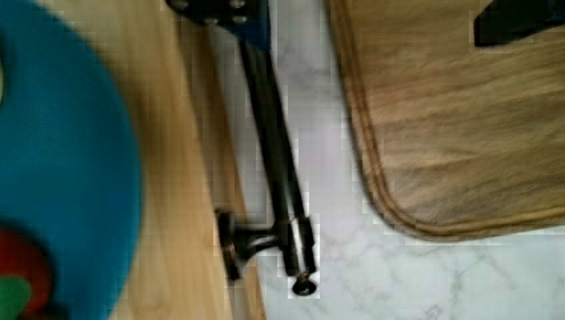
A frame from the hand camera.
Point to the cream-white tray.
I don't see the cream-white tray anywhere in the frame.
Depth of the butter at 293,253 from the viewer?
This photo doesn't show any butter.
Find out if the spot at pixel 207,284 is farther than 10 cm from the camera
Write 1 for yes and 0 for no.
1
